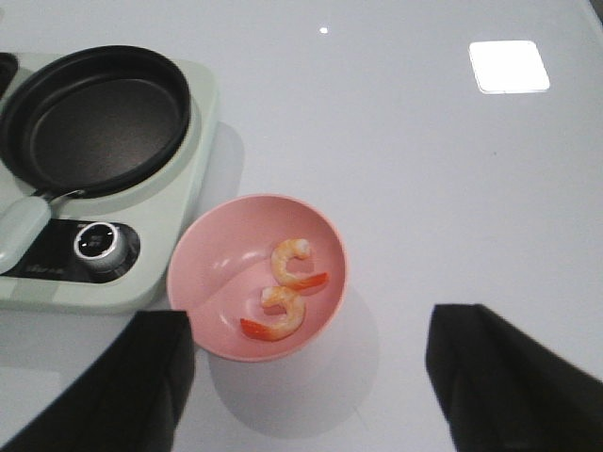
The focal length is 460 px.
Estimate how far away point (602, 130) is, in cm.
47.7
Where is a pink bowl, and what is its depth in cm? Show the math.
Position in the image: (219, 272)
Edges: (213, 209), (305, 344)
Span in the image = sqrt((305 - 213)^2 + (344 - 209)^2) = 163 px
True span ≈ 12.7 cm
Distance = focal length * true span / span in the image = 460 * 12.7 / 163 = 35.8 cm
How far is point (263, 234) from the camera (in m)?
0.393
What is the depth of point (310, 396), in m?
0.352
